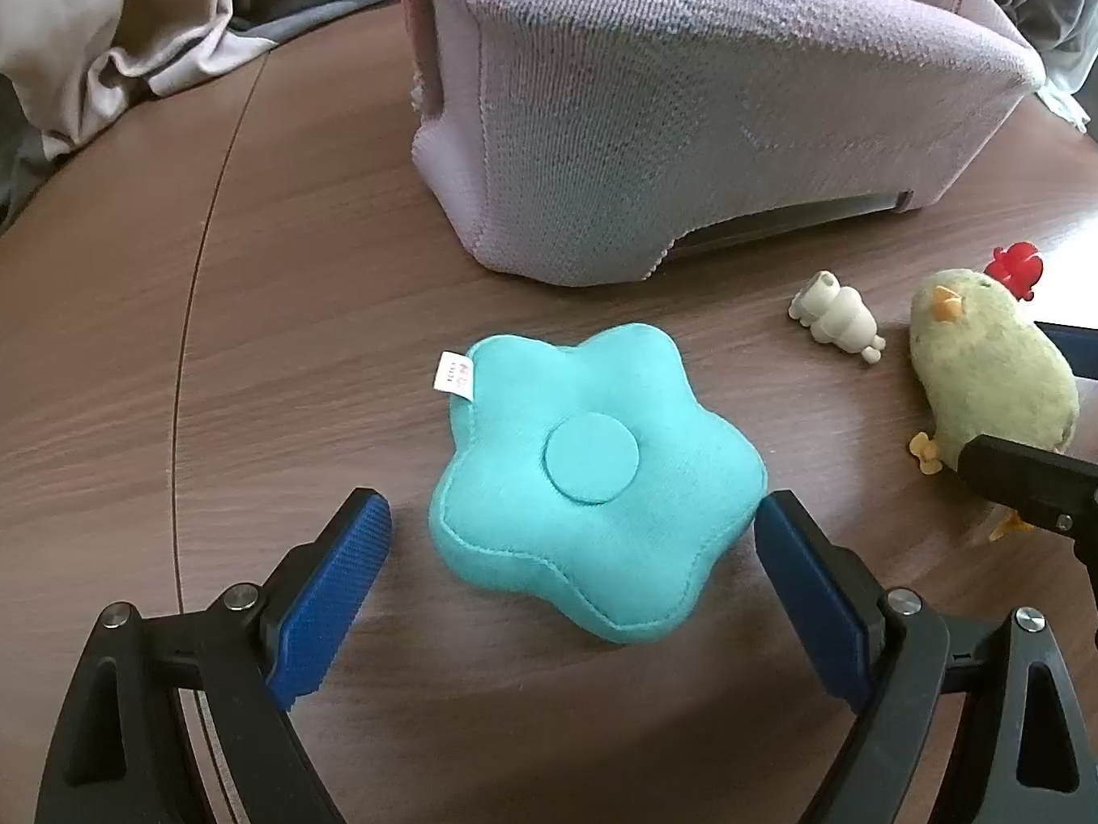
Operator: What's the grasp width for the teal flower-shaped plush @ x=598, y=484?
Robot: about 7.3 cm
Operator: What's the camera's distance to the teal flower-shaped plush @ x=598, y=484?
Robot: about 10.3 cm
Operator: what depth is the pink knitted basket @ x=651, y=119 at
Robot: about 9.1 cm
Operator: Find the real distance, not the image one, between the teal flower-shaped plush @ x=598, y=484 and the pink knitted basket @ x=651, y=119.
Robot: about 7.6 cm
